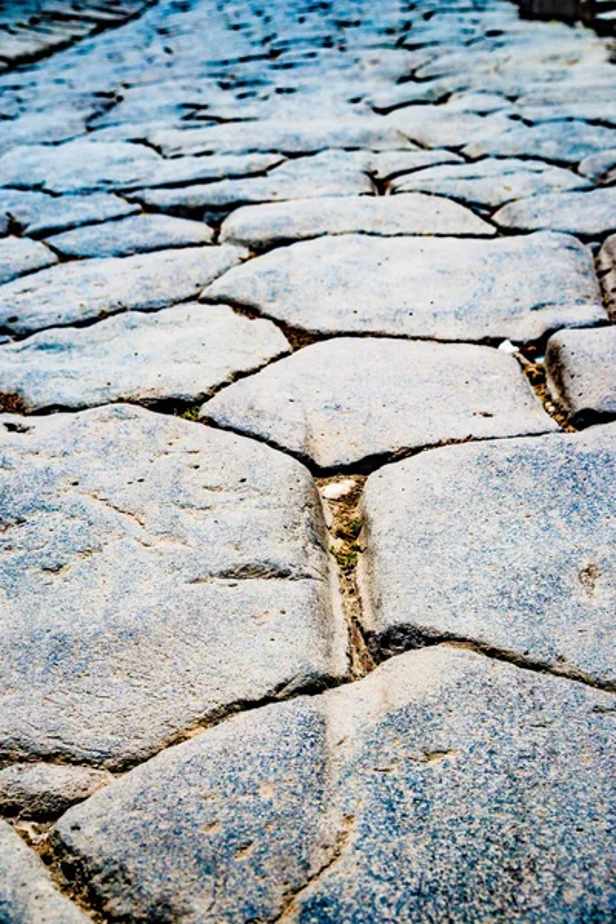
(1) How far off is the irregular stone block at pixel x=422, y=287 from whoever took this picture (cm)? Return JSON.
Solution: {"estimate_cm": 217.1}
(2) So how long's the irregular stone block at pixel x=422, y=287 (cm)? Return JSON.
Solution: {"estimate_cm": 70.0}
